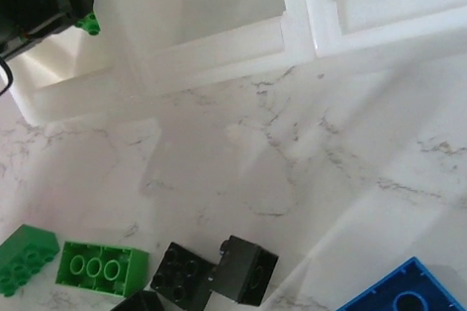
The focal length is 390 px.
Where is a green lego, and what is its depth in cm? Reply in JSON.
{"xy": [30, 248], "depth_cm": 29.5}
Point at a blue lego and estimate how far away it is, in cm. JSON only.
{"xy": [408, 297], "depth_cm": 17.4}
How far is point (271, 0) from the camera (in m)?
0.282
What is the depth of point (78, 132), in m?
0.346
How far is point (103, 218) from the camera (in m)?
0.302
